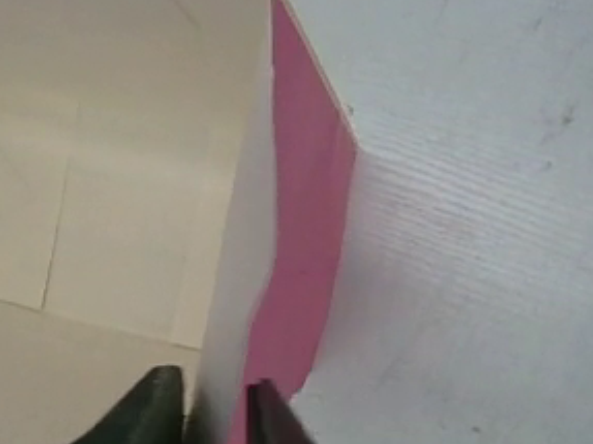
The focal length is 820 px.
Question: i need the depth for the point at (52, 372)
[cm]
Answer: I'd say 32.6 centimetres.

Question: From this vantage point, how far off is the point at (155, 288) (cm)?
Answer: Maybe 39.2 centimetres.

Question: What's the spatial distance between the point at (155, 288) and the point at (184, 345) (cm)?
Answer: About 3.1 centimetres apart.

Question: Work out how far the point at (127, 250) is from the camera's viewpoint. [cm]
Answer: Roughly 39.4 centimetres from the viewpoint.

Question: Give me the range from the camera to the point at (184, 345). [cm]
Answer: 38.8 centimetres from the camera.

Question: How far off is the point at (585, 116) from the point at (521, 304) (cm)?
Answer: 8.8 centimetres or so.

